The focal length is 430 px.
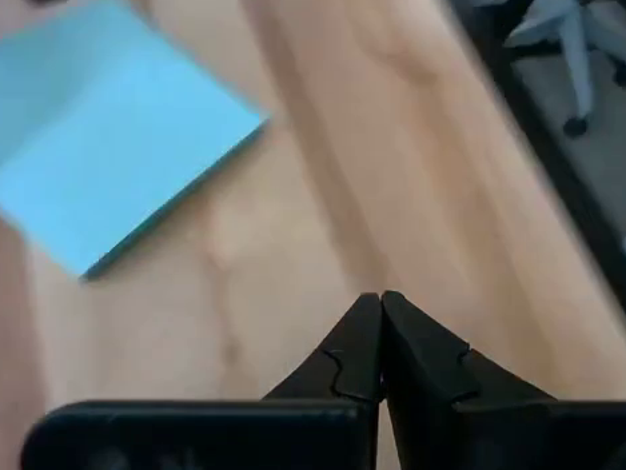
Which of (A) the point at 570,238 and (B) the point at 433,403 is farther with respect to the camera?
(A) the point at 570,238

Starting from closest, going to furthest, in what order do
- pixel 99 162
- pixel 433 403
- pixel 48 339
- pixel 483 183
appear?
pixel 433 403, pixel 48 339, pixel 99 162, pixel 483 183

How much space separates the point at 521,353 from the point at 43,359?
13.0 cm

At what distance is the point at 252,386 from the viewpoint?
111 millimetres

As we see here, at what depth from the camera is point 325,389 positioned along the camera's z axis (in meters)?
0.06

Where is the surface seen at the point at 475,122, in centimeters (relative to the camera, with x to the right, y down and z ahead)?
(6.3, -4.4, 16.2)

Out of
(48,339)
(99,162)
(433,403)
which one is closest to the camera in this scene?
(433,403)

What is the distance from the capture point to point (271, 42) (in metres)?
0.16

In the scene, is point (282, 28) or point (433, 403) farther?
point (282, 28)

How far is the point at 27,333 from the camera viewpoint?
0.354 feet

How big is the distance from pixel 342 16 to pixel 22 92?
4.49 inches

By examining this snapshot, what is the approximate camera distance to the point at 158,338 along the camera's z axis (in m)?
0.11

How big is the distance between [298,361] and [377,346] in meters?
0.04

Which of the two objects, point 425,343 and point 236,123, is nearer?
point 425,343

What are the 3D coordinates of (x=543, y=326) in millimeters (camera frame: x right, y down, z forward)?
(75, 30, 133)

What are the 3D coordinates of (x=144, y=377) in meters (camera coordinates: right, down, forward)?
(-0.041, 0.035, 0.108)

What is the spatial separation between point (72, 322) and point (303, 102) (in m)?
0.10

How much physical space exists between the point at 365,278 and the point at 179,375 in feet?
0.19

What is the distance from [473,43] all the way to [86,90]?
0.15 metres

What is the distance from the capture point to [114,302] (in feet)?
0.37

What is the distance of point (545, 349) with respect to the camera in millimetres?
130

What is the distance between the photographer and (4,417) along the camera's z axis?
0.331 ft

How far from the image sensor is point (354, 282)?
5.00 inches
